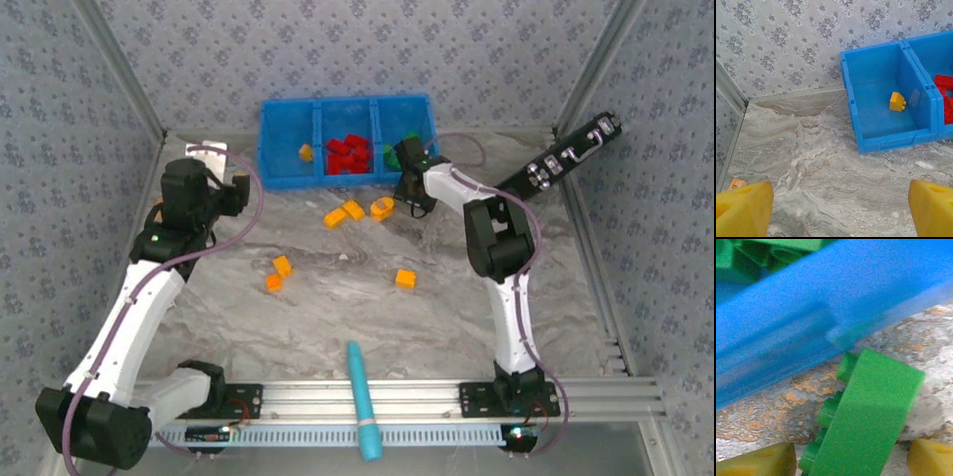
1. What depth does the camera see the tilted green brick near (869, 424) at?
Around 6.8 cm.
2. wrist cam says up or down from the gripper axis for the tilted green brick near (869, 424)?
It has to go up to point at the tilted green brick near (869, 424).
